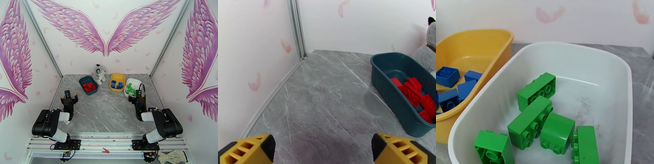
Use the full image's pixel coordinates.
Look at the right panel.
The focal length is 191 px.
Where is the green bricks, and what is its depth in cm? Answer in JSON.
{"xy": [544, 132], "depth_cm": 20.9}
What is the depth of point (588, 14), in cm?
40.3
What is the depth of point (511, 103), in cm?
25.5
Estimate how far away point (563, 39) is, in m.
0.441
